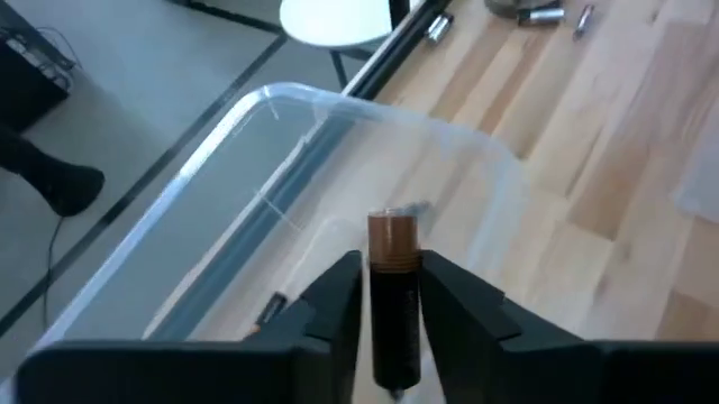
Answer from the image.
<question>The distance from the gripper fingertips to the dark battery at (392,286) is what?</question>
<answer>1.1 cm</answer>
